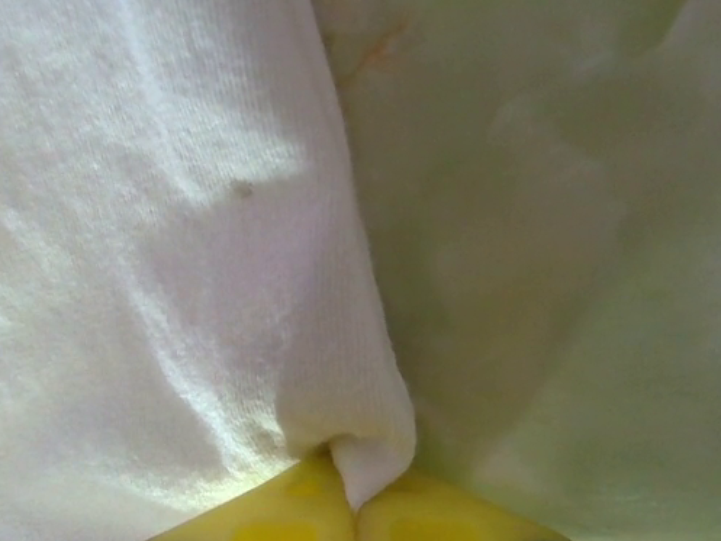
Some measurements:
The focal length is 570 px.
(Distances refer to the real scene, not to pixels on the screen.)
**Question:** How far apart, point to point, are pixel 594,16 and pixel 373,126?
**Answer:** 0.028 meters

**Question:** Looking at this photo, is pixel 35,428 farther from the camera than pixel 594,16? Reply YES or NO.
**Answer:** YES

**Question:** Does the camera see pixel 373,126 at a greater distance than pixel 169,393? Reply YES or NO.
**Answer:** NO

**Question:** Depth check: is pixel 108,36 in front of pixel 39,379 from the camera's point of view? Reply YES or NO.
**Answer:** YES

